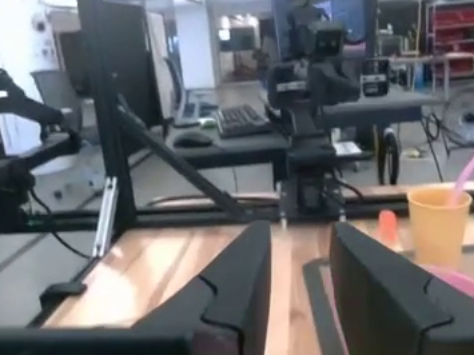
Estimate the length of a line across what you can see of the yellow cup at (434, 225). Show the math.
Physical size: about 7.0 cm
Opposite edges: (410, 222), (465, 230)
Size in pixels = sqrt((465 - 410)^2 + (230 - 222)^2) = 56 px
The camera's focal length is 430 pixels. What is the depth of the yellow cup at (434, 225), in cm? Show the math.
Depth = focal length * physical size / size in pixels = 430 * 7.0 / 56 = 53.8 cm
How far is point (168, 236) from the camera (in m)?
0.794
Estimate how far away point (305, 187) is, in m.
0.814
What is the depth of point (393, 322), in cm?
6.8
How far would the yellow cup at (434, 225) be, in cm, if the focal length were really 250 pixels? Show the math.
Depth = focal length * physical size / size in pixels = 250 * 7.0 / 56 = 31.2 cm
